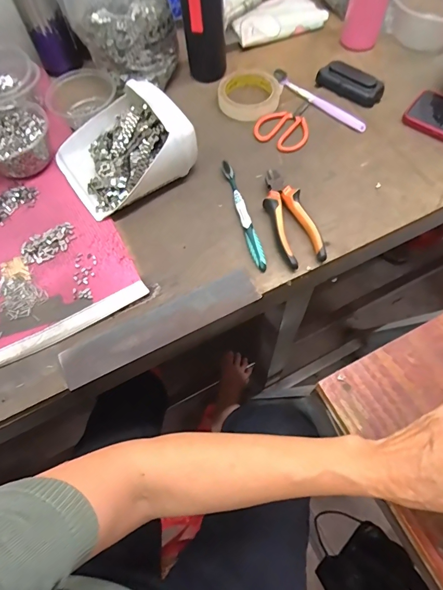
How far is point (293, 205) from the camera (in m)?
0.492
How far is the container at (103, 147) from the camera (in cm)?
52.5
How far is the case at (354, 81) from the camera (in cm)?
60.8
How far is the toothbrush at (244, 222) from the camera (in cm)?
51.5
